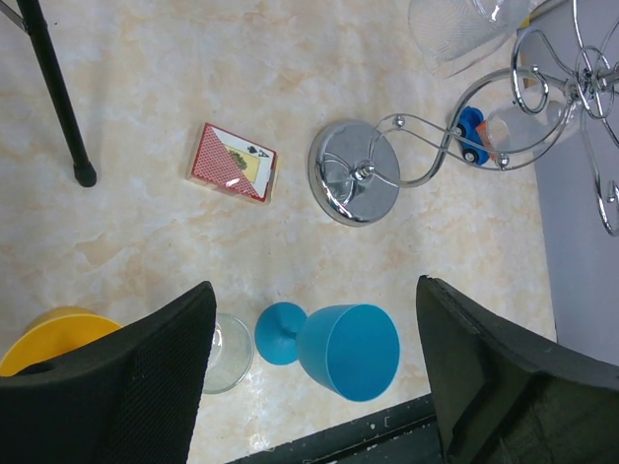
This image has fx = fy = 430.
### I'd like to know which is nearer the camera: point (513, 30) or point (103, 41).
The closer one is point (513, 30).

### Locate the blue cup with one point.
(345, 349)

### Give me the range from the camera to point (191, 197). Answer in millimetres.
Looks like 479 millimetres.

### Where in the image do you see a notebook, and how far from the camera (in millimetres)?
I don't see the notebook anywhere in the frame.

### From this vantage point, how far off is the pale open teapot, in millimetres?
No pale open teapot in view, so I can't say.

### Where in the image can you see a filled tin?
I don't see any filled tin in this image.

